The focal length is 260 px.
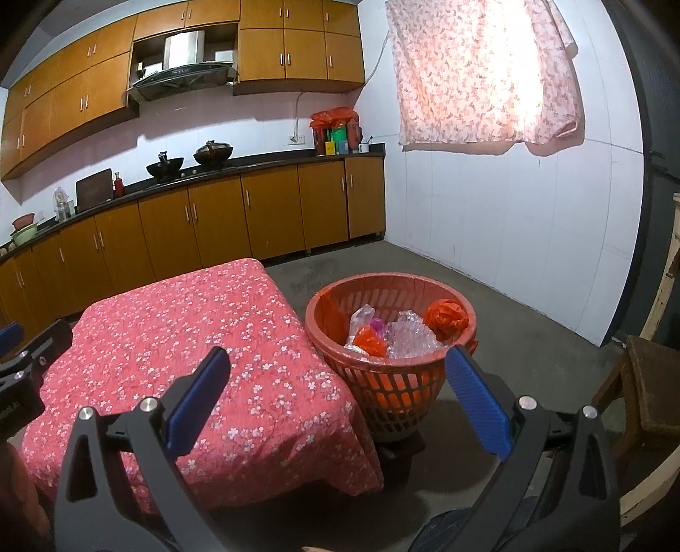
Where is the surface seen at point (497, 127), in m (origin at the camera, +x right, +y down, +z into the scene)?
(0.819, -0.775, 1.010)

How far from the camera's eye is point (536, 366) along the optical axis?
30.59 inches

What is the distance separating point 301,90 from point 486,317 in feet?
7.67

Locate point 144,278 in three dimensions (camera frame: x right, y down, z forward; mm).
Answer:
(-1378, 16, 1482)

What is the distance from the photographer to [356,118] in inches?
83.47

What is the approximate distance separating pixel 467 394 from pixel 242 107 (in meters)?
2.48

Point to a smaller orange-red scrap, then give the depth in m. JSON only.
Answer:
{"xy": [369, 339], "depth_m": 0.440}

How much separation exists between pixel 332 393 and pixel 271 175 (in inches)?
66.94

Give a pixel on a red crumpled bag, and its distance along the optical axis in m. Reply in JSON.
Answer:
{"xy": [445, 315], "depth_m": 0.361}

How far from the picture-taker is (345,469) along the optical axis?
258 millimetres

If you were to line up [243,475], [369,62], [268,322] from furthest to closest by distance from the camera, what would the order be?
[369,62]
[268,322]
[243,475]

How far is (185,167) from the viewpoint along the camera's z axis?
1.79 meters

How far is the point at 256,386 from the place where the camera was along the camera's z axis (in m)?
0.27

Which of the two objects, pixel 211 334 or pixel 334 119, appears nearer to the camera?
pixel 211 334

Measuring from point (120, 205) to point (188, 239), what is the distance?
58.3 centimetres

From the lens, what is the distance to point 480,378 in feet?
0.26

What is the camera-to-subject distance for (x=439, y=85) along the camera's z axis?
1212 millimetres

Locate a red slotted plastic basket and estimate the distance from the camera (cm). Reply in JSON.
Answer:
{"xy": [386, 391], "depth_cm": 33.7}

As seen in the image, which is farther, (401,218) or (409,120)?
(401,218)

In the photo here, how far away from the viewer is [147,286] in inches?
21.85
